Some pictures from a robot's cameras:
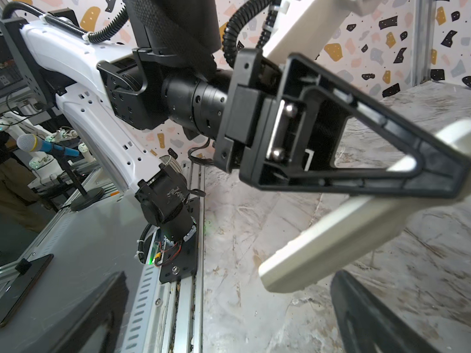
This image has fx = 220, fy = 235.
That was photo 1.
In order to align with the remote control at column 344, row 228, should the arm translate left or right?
right
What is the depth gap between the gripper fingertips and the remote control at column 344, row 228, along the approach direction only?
~0.7 inches
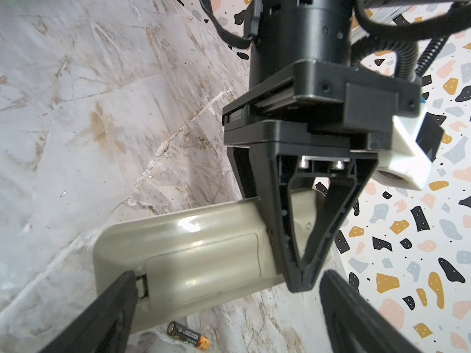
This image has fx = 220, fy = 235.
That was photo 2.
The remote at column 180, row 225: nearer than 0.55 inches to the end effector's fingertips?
no
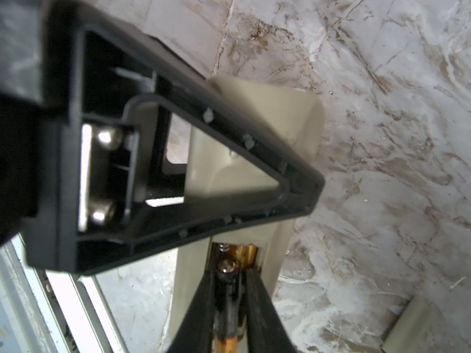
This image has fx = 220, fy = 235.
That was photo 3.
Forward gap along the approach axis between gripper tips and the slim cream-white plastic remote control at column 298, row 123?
~0.4 inches
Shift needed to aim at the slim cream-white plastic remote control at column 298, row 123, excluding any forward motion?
right by 1.0 inches, up by 2.5 inches
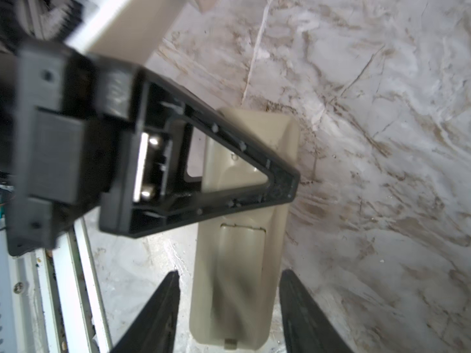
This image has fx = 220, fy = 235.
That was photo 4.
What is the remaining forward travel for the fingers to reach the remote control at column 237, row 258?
~0.7 inches
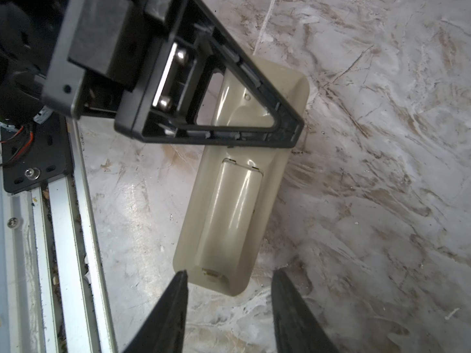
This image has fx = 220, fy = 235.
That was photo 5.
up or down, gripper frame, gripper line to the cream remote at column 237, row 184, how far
up by 0.8 inches
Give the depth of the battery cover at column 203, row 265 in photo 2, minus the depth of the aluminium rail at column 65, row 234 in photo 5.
-5.1 inches
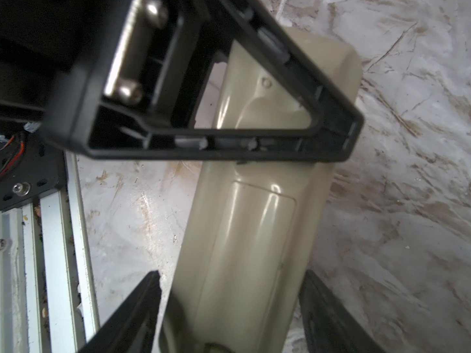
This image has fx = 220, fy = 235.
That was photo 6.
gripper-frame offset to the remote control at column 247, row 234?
right by 0.3 inches, up by 1.3 inches, back by 0.2 inches
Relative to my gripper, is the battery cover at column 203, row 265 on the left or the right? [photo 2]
left
